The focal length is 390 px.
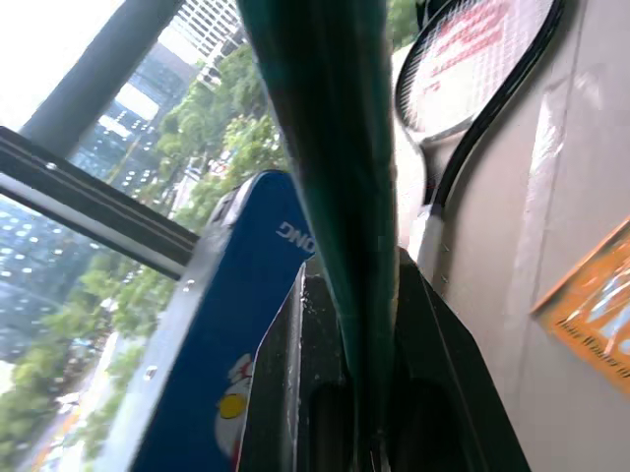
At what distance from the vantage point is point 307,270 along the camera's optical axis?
0.247ft

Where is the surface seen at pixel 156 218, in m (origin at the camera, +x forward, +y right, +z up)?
(0.839, -0.344, 0.041)

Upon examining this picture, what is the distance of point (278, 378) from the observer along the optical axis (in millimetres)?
60

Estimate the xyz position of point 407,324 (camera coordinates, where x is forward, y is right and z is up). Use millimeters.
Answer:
(66, 16, -15)

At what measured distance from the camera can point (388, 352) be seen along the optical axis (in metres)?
0.062

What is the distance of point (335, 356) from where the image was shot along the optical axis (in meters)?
0.060

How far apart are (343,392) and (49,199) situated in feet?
2.896

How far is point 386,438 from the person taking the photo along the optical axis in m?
0.065

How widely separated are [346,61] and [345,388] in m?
0.046

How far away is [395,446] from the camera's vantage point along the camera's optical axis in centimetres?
6.5

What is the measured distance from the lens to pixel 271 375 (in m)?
0.061

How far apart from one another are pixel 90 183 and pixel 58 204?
71mm

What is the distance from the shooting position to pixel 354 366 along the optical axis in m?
0.063

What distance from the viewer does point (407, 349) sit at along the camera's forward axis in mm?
62

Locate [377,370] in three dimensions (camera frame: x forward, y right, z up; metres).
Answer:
(0.063, 0.010, -0.022)
